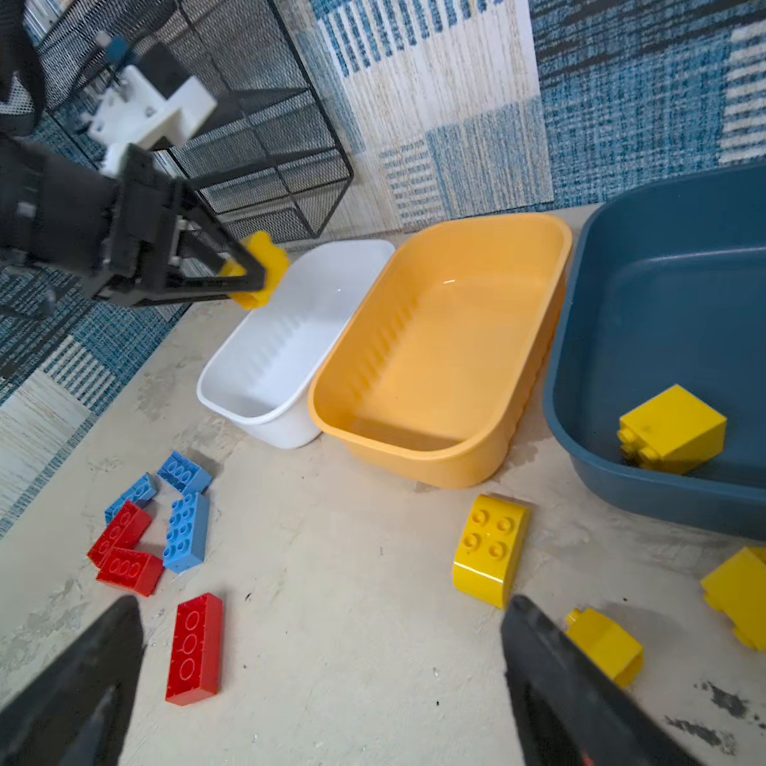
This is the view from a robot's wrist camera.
Relative to the fingertips, the closer of the long red brick seen at (195, 650) and the rounded yellow brick seen at (490, 551) is the rounded yellow brick.
